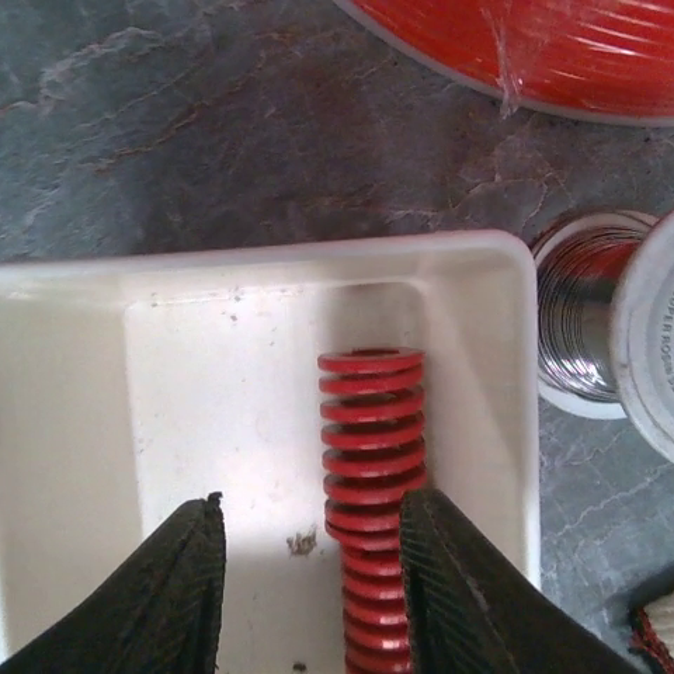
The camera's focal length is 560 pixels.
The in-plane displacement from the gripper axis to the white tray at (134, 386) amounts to 0.051 metres left and 0.022 metres down.
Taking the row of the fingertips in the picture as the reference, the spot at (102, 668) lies below it.
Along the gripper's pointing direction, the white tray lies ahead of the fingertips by 0.081 metres.
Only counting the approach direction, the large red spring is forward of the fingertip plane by 0.051 metres.
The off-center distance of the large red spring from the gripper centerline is 0.022 metres right.
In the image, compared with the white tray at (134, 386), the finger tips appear lower.
